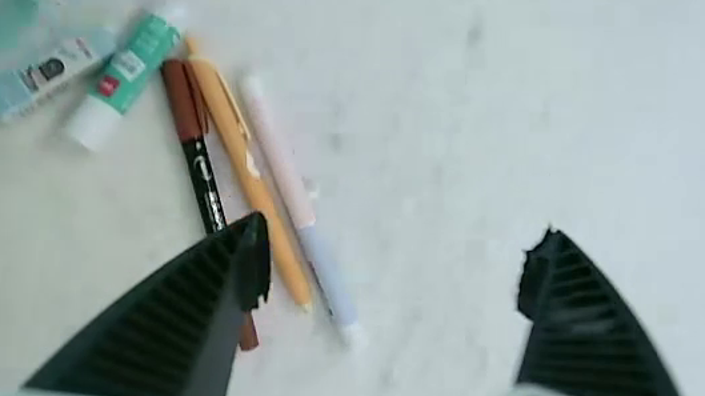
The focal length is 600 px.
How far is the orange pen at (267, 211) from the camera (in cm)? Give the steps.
True span ≈ 14.3 cm
Opposite edges: (192, 38), (309, 308)
Span in the image = √((309 - 192)² + (308 - 38)²) = 294 px
Depth = focal length · true span / span in the image = 600 · 14.3 / 294 = 29.2 cm
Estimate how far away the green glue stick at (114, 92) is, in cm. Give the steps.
True span ≈ 8.0 cm
Opposite edges: (79, 143), (173, 8)
Span in the image = √((173 - 79)² + (143 - 8)²) = 165 px
Depth = focal length · true span / span in the image = 600 · 8.0 / 165 = 29.1 cm
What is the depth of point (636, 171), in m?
0.324
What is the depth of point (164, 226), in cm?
28.0
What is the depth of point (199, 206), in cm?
28.1
